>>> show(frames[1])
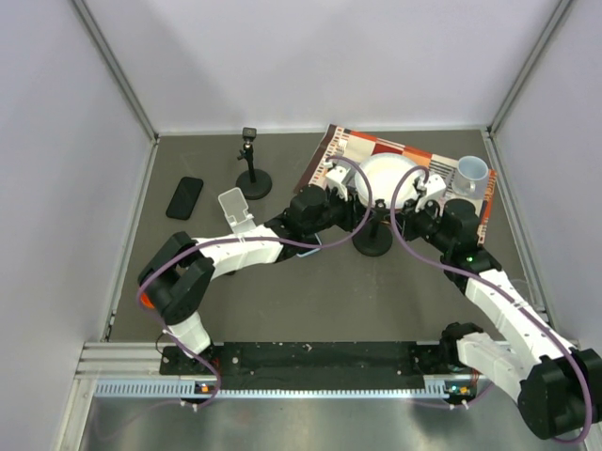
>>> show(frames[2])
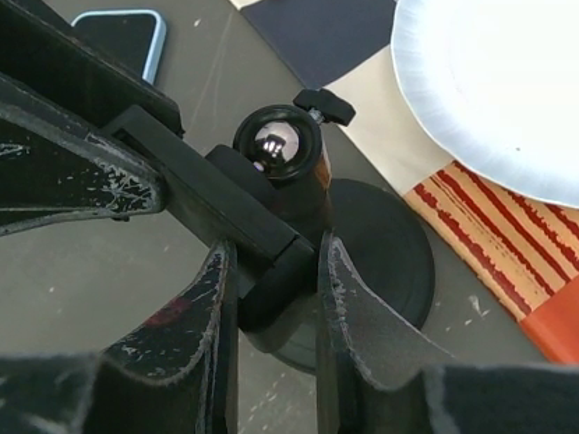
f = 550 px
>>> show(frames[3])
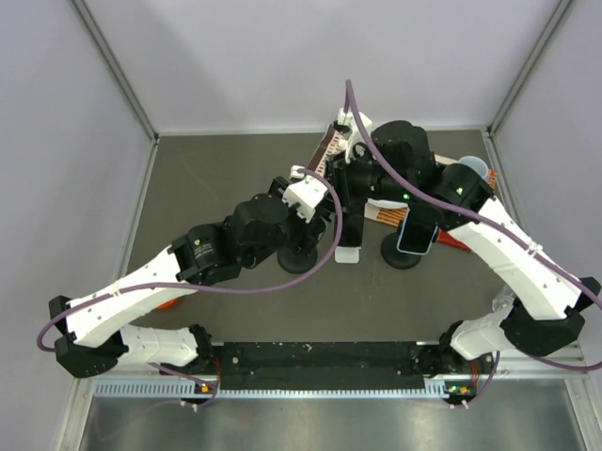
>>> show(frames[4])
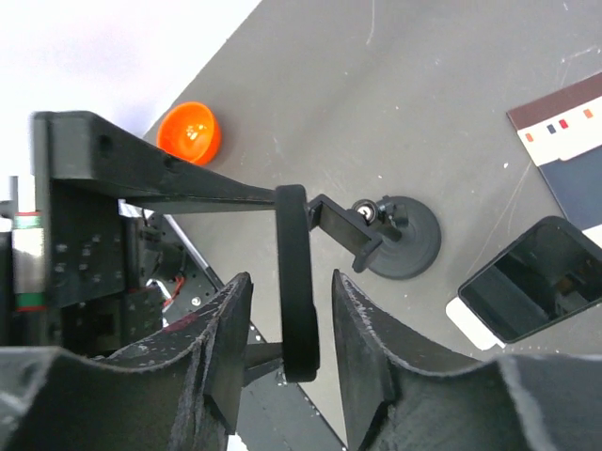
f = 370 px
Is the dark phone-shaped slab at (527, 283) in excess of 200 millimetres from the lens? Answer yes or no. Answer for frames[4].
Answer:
yes
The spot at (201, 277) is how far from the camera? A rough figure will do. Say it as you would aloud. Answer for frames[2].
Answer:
one hundred sixteen millimetres
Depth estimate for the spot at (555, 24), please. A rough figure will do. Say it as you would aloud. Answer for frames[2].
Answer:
three hundred twenty-one millimetres
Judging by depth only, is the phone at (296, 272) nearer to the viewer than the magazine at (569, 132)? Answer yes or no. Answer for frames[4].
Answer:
yes
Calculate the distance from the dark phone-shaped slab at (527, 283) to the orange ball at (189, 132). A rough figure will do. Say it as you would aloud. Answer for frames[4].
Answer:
five hundred forty-one millimetres
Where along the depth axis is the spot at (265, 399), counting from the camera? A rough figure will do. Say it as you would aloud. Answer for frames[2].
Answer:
three hundred five millimetres
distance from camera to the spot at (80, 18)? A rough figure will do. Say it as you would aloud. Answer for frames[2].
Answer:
four hundred seven millimetres
